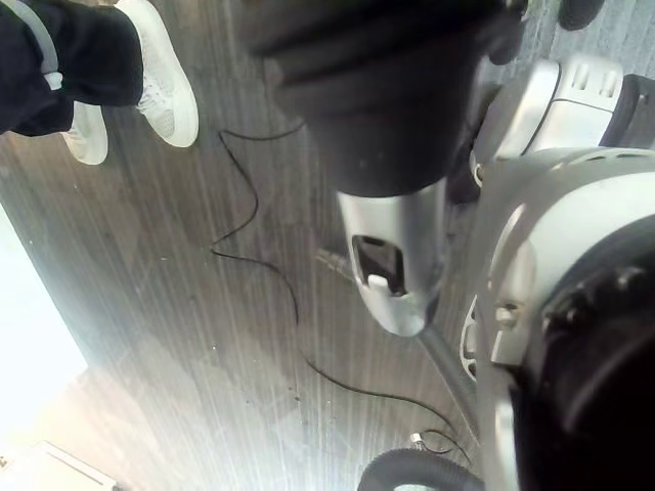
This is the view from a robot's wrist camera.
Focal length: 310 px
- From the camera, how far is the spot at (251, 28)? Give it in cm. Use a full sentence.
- The spot at (251, 28) lies at roughly 7.3cm from the camera.
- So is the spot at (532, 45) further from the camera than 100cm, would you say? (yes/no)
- no
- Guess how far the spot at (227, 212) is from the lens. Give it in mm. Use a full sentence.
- From the viewpoint of this photo, the spot at (227, 212) is 751mm away.
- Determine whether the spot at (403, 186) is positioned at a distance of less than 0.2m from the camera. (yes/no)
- yes
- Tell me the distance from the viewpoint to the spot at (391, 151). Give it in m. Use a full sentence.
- From where the picture was taken, the spot at (391, 151) is about 0.087m away.
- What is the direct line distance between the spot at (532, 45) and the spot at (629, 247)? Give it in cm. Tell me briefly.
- Straight-line distance, the spot at (532, 45) to the spot at (629, 247): 50.3cm.
